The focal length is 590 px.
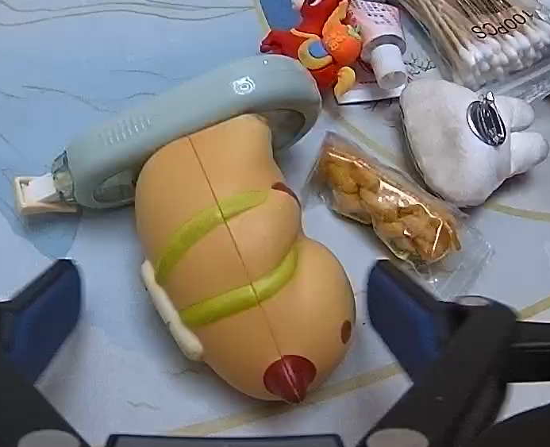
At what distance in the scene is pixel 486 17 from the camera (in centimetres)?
24.3

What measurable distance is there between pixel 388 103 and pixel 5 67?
157 millimetres

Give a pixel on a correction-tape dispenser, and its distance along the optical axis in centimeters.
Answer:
(151, 140), 16.1 centimeters

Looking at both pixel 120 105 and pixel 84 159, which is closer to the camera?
pixel 84 159

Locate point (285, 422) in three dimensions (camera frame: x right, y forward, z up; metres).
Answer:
(0.004, 0.170, -0.060)

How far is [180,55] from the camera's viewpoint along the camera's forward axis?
23.4 centimetres

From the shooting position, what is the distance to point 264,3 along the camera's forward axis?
0.844 feet

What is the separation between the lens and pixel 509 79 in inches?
9.49

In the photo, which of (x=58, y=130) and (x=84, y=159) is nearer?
(x=84, y=159)

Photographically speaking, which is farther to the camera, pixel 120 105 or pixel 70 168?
pixel 120 105

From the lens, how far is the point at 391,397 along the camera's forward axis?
0.18 metres

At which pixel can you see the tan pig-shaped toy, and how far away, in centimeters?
(243, 259), 14.4 centimeters

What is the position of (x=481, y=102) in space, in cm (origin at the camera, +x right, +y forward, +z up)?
(7.7, 20.8, 4.3)

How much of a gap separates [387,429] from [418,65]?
210 millimetres

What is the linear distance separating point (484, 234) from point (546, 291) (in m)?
0.03

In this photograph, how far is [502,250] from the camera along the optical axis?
8.31 inches

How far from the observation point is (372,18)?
223mm

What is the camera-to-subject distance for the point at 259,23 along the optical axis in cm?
24.9
